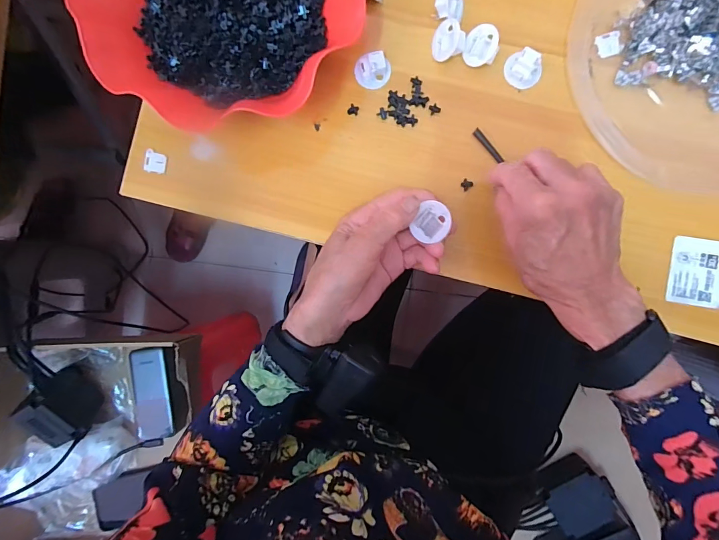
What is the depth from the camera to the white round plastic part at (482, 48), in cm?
32.6
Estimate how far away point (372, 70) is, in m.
0.33
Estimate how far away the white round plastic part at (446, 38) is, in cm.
32.5
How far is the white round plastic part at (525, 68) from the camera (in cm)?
32.7
